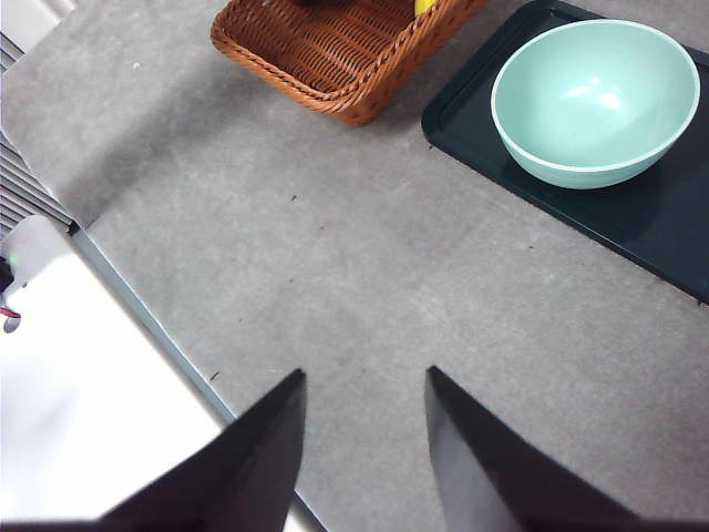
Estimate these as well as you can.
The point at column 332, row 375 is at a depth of 34.8 cm.
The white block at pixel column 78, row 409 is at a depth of 40.1 cm.
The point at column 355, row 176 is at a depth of 41.6 cm.
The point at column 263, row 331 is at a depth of 37.9 cm.
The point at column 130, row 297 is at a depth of 43.7 cm.
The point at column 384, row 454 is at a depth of 31.7 cm.
